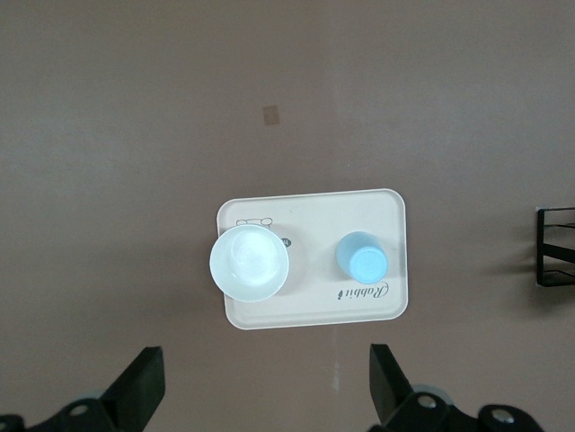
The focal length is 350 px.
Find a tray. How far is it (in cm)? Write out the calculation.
Position in the image: (318, 294)
Opposite edges: (309, 195), (318, 324)
Size in pixels = sqrt((318 - 309)^2 + (324 - 195)^2) = 129 px
Actual size: about 21.9 cm
Distance from the camera = focal length * actual size / size in pixels = 350 * 21.9 / 129 = 59.4 cm
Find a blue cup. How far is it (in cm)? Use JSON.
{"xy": [360, 256], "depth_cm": 47.3}
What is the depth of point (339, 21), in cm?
53.8
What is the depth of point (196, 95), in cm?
54.9
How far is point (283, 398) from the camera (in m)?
0.60
